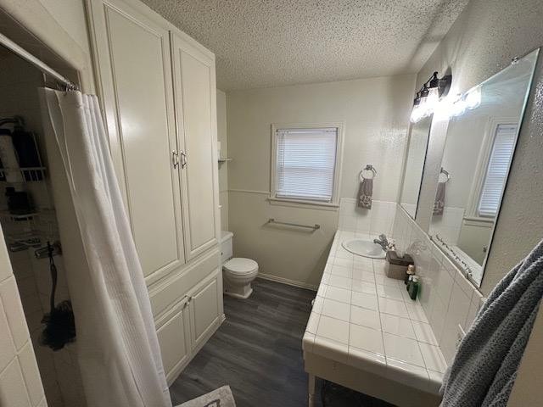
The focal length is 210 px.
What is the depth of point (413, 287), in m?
1.33
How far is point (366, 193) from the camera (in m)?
2.23
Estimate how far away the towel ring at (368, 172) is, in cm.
222.9
